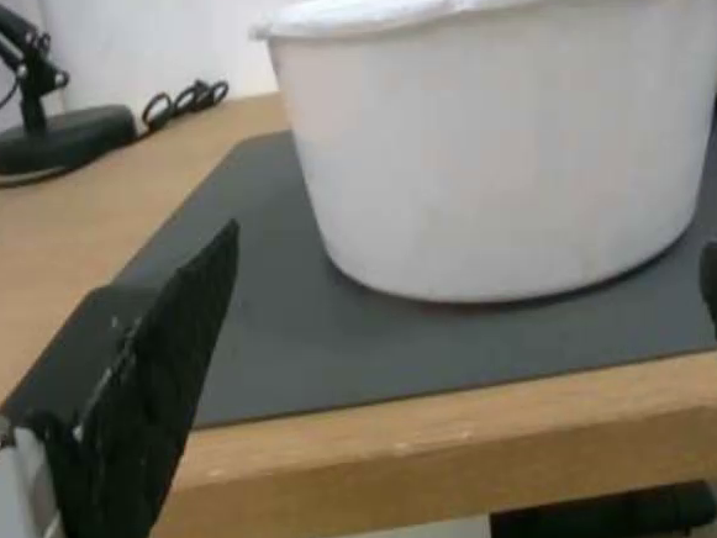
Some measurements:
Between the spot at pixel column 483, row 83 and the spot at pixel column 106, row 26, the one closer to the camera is the spot at pixel column 483, row 83.
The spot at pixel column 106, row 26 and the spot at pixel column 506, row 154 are 73.5 cm apart.
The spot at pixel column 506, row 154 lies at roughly 20.9 cm from the camera.
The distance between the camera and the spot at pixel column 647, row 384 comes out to 19.2 cm.
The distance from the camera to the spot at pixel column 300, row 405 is 21.8 cm.
